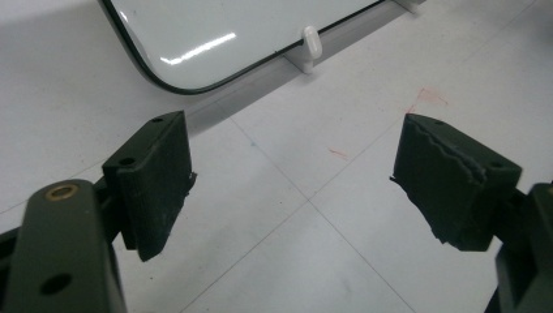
Operator: which is deeper the point at (x=393, y=52) or the point at (x=0, y=197)
Robot: the point at (x=393, y=52)
Operator: Check which of the point at (x=178, y=227) and the point at (x=478, y=241) is farther from the camera.
Robot: the point at (x=178, y=227)
Operator: Along the viewing direction, how far away is the point at (x=334, y=22) in centimeters? A rough figure will do. Spell it out.
Robot: twenty-two centimetres
